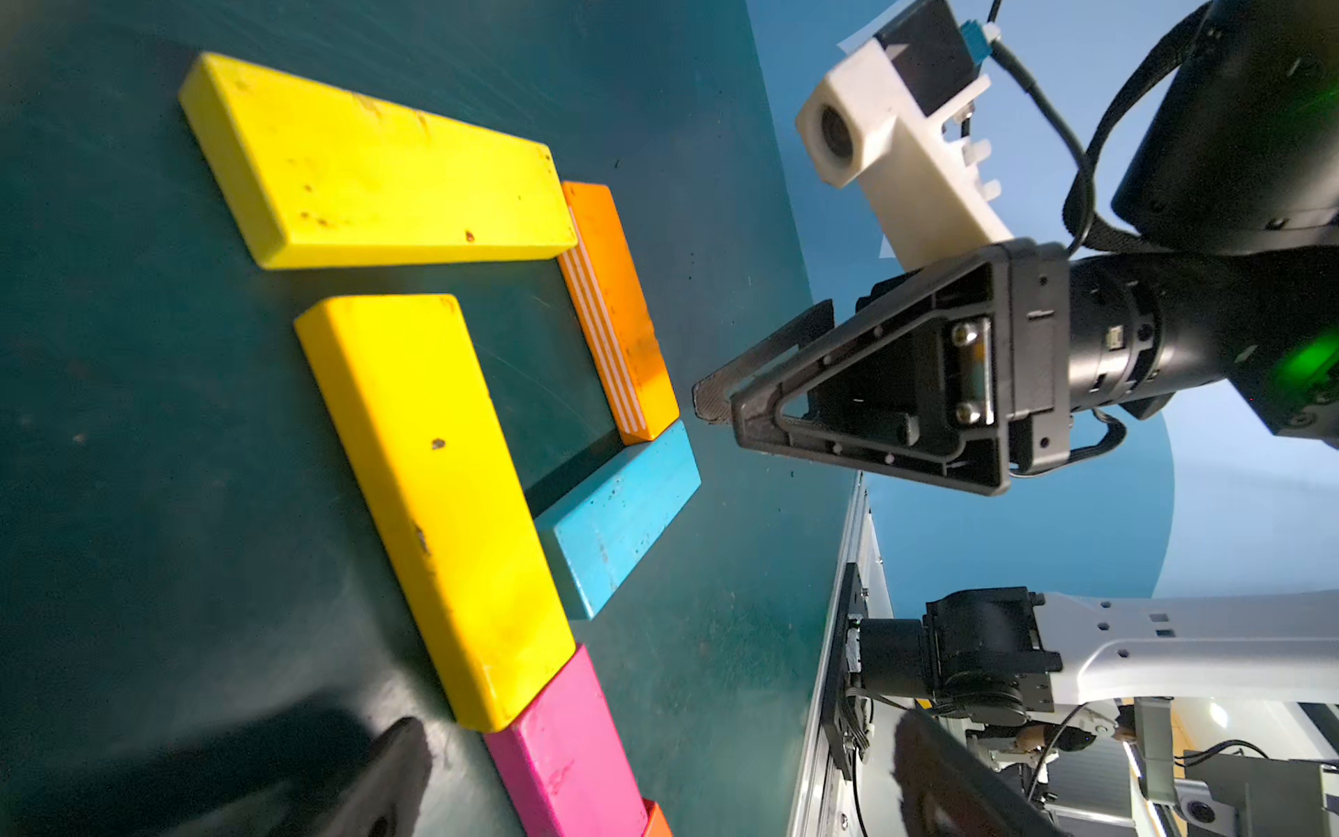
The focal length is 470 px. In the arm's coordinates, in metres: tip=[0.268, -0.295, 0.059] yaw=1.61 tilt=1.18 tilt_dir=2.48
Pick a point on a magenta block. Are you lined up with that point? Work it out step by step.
Magenta block: at (560, 759)
Where the gripper would land if it went straight down: (541, 696)
Gap right in the picture: about 0.008 m
Gap up in the picture: about -0.014 m
Picture right, in the arm's axes = (cos(yaw), sin(yaw)) = (cos(1.61), sin(1.61)) = (-0.039, 0.999)
Picture up, in the arm's axes = (-sin(yaw), cos(yaw)) = (-0.999, -0.039)
Move = gap right * picture right + gap up * picture up = 0.008 * (-0.039, 0.999) + (-0.014) * (-0.999, -0.039) = (0.014, 0.009) m
Target = tip + move = (0.268, -0.295) + (0.014, 0.009) = (0.282, -0.286) m
Length of the move = sqrt(0.014^2 + 0.009^2) = 0.017 m
Lined up (within 0.02 m)? 0.017 < 0.02, so yes
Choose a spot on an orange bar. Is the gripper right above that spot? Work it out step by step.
Orange bar: at (602, 283)
Where the gripper would land if it went straight down: (541, 696)
Gap right in the picture: about 0.012 m
Gap up in the picture: about 0.116 m
Picture right, in the arm's axes = (cos(yaw), sin(yaw)) = (cos(1.61), sin(1.61)) = (-0.039, 0.999)
Picture up, in the arm's axes = (-sin(yaw), cos(yaw)) = (-0.999, -0.039)
Move = gap right * picture right + gap up * picture up = 0.012 * (-0.039, 0.999) + 0.116 * (-0.999, -0.039) = (-0.116, 0.007) m
Target = tip + move = (0.268, -0.295) + (-0.116, 0.007) = (0.152, -0.288) m
Length of the move = sqrt((-0.116)^2 + 0.007^2) = 0.116 m
Lined up (within 0.02 m)? 0.116 >= 0.02, so no
